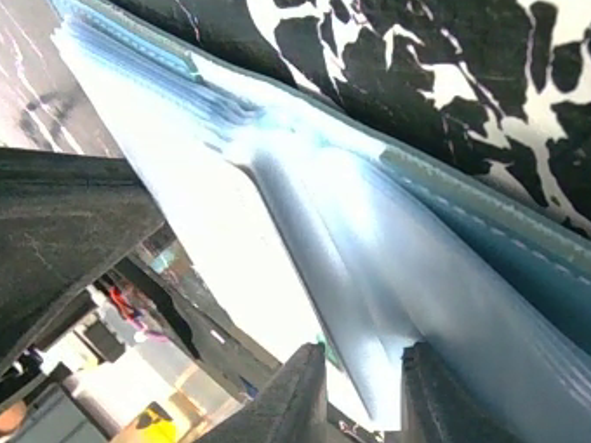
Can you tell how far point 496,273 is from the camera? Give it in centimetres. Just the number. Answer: 9.4
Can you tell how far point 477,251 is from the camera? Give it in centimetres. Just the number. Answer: 9.6
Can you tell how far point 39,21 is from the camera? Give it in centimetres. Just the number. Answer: 19.7
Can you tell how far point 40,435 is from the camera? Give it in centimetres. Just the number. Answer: 276.4
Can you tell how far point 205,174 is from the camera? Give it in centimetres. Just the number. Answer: 13.7
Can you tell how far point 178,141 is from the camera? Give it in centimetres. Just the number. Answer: 13.6
